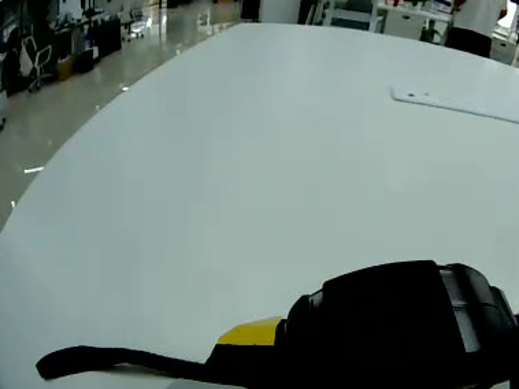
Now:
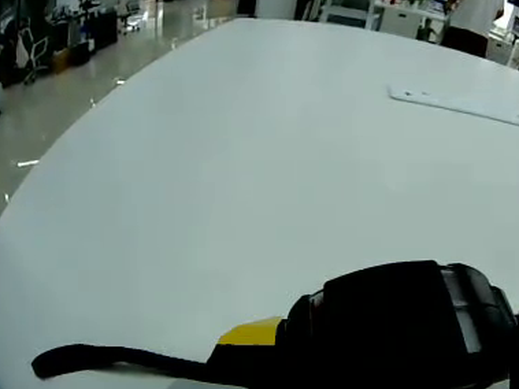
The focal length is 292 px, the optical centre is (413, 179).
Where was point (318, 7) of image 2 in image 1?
[321, 11]
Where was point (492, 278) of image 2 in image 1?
[491, 278]
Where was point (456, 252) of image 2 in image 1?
[459, 253]
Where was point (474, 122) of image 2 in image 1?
[477, 122]
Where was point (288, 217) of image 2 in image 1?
[289, 218]
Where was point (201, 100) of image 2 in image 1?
[205, 105]
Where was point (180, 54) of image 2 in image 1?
[183, 59]
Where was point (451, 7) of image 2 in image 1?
[456, 8]
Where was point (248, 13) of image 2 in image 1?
[252, 17]
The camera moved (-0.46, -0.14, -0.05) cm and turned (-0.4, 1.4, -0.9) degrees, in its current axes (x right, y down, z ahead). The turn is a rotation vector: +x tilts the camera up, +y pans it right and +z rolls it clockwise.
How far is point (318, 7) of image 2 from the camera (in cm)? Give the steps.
Same point in image 1: (321, 11)
Lens distortion: too large to triangulate
Estimated depth ≈ 293.2 cm
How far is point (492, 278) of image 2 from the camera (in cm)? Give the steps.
Same point in image 1: (491, 278)
Lens distortion: too large to triangulate
Estimated depth ≈ 19.7 cm
